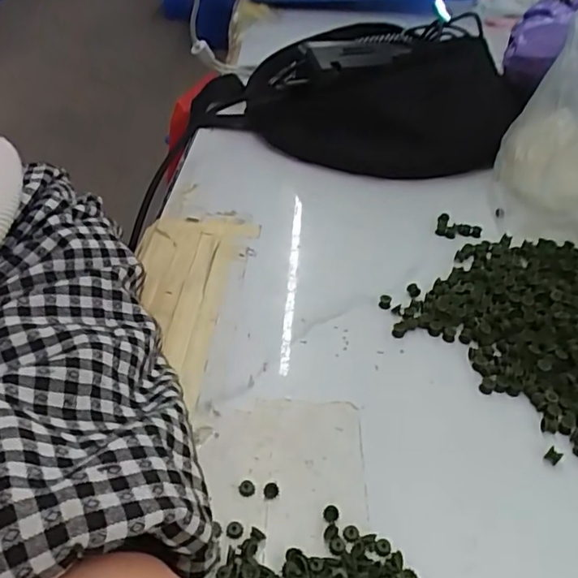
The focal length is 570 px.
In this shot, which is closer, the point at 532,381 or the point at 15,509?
the point at 15,509

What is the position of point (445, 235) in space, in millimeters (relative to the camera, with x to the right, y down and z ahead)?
(115, -39, 421)

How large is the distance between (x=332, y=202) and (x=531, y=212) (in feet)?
0.49

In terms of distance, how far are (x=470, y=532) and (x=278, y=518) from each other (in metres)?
0.09

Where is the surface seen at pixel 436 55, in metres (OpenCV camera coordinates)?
(0.123, -0.196, 0.479)

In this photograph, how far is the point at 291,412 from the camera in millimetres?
299

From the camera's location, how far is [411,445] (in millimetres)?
285

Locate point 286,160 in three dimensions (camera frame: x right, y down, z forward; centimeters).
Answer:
(-0.2, -11.2, 49.6)

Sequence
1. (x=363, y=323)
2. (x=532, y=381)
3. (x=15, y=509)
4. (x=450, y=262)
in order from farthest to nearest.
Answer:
1. (x=450, y=262)
2. (x=363, y=323)
3. (x=532, y=381)
4. (x=15, y=509)

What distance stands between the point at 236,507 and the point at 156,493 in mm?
102

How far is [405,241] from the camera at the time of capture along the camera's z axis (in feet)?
1.37

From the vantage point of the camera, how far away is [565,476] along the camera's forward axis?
280mm

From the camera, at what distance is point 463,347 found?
1.110 ft

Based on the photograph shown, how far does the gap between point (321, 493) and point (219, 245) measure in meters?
0.19

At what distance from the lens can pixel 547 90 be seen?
0.39 m

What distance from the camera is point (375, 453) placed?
0.28 metres

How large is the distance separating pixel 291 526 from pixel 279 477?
0.079 ft

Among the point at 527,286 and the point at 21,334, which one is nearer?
the point at 21,334

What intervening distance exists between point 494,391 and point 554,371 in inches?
1.35

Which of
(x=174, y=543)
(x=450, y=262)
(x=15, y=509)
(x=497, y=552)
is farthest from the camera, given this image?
(x=450, y=262)

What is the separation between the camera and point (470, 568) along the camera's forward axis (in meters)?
0.24

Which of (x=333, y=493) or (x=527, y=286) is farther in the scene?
(x=527, y=286)

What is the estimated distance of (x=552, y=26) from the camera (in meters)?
0.55
